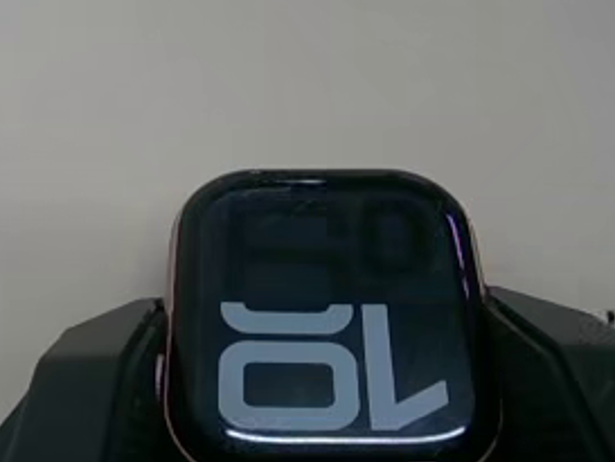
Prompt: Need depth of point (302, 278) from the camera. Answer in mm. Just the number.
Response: 95

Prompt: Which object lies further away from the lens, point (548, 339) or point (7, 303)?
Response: point (7, 303)

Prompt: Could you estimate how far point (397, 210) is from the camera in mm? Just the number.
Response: 100

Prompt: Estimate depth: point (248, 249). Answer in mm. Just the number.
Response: 97

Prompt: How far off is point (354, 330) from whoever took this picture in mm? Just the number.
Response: 91

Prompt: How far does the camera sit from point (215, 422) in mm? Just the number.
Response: 86

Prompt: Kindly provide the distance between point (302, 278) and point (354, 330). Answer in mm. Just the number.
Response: 8

